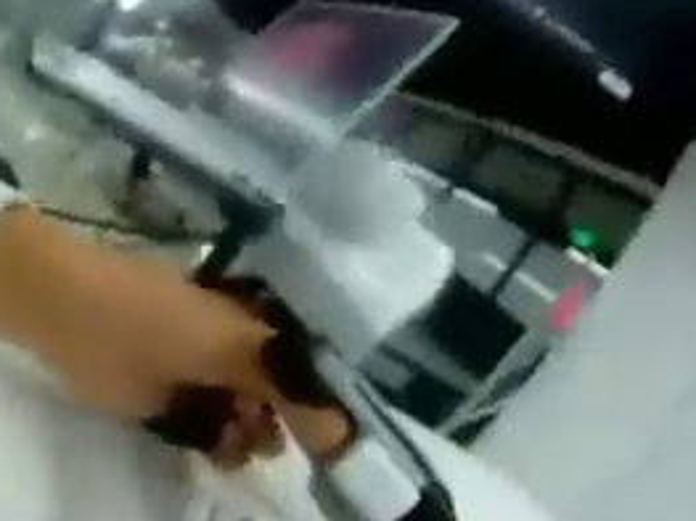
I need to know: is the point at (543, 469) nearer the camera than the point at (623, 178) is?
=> Yes.
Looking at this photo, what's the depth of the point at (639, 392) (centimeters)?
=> Around 231 centimeters.
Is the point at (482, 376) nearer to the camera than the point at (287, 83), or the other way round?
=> The point at (287, 83).
